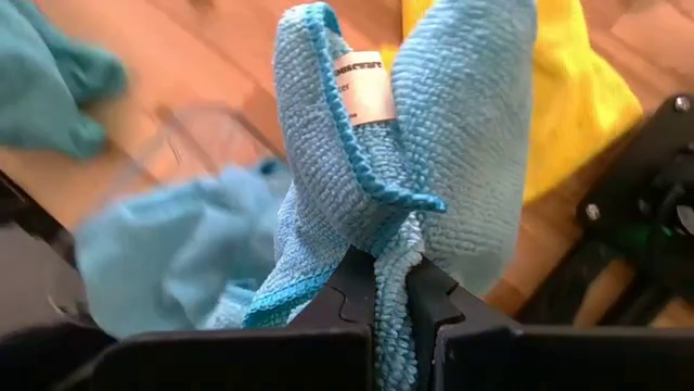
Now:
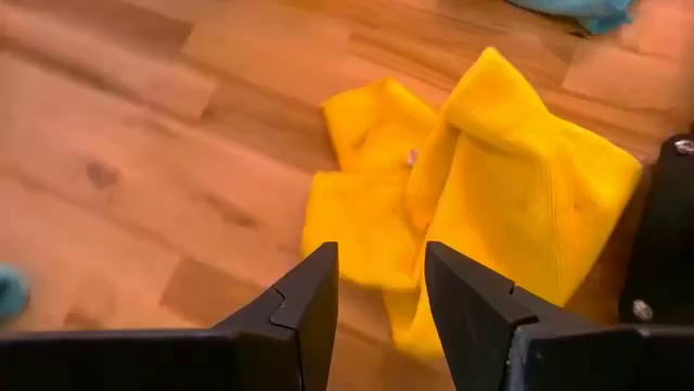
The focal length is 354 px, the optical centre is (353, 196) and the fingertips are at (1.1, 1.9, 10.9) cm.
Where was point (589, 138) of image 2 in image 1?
[609, 74]
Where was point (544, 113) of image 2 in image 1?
[585, 44]
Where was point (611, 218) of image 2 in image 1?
[600, 143]
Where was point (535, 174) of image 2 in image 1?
[557, 91]
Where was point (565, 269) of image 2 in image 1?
[550, 170]
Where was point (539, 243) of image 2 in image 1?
[541, 145]
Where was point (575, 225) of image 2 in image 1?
[572, 139]
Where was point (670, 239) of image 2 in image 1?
[635, 169]
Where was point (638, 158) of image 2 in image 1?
[641, 103]
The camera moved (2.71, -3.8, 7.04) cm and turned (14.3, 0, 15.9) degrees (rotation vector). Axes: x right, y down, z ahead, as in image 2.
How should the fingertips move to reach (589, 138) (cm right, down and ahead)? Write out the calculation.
Same point in image 1: (609, 74)
Lens distortion: small
Corrected for the turn = (609, 74) rotated by (-14.3, 0, -15.9) degrees = (562, 106)
Parallax in y = 106 − 138 = -32 px
Pixels from centre = 106 − 196 = -90 px
Depth = (focal length × move down − pixels from centre × move ahead) ÷ parallax = (354 × (-3.8) − (-90) × 7.04) ÷ (-32) = (-1345.2 − (-633.6)) ÷ (-32) = -711.6 ÷ (-32) = 22.2 cm
Right of the camera ≈ 15.0 cm
Down from the camera ≈ -3.7 cm
Offset = (right, down, depth) − fingertips = (15.0, -3.7, 22.2) − (1.1, 1.9, 10.9) = (13.9, -5.6, 11.3) cm
Between the fingers? no
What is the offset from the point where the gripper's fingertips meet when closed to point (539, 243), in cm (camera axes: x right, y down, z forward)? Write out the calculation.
Same point in image 1: (541, 145)
Lens distortion: small
Corrected for the turn = (541, 145) rotated by (-14.3, 0, -15.9) degrees = (528, 184)
Parallax in y = 184 − 243 = -59 px
Pixels from centre = 184 − 196 = -12 px
Depth = (focal length × move down − pixels from centre × move ahead) ÷ parallax = (354 × (-3.8) − (-12) × 7.04) ÷ (-59) = (-1345.2 − (-84.48)) ÷ (-59) = -1260.72 ÷ (-59) = 21.4 cm
Right of the camera = (x − centre x) × depth ÷ focal length = (539 − 353) × 21.4 ÷ 354 = 11.2 cm
Down from the camera = (y − centre y) × depth ÷ focal length = (243 − 196) × 21.4 ÷ 354 = 2.8 cm
Offset = (right, down, depth) − fingertips = (11.2, 2.8, 21.4) − (1.1, 1.9, 10.9) = (10.1, 0.9, 10.5) cm
Between the fingers? no
